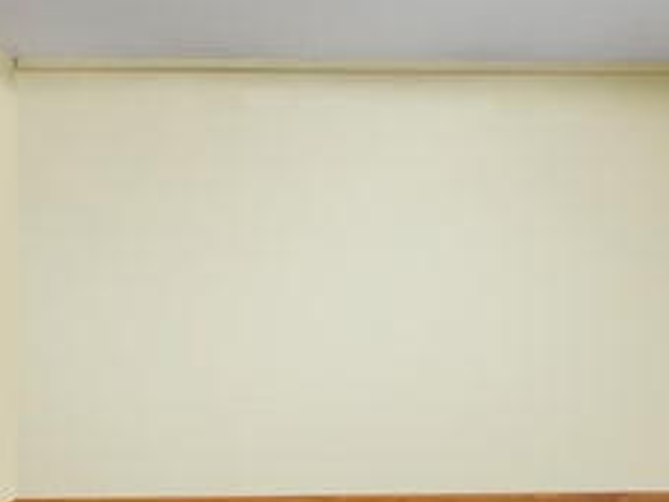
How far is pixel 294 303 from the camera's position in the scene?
5470mm

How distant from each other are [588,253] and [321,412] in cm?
192

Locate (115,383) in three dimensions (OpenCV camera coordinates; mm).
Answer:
(-1317, 820, 5465)

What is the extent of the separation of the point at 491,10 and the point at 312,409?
2.50 metres

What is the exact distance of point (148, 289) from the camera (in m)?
5.52

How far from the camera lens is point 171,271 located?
5.52m

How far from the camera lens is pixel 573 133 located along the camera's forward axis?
18.1 ft

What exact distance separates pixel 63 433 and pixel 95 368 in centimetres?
44

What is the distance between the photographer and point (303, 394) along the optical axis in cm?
541

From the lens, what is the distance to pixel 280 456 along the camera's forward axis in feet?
17.7

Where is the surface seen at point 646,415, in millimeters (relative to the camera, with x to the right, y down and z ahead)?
(1941, 1024, 5330)

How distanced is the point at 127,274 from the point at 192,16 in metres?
1.66

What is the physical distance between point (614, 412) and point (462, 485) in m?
1.05

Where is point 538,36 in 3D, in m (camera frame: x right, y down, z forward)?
(1.13, -1.16, 4.95)

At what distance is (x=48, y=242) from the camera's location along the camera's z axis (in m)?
5.56

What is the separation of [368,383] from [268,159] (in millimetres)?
1493

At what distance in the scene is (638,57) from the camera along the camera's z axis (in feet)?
17.4

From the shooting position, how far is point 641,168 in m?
5.49
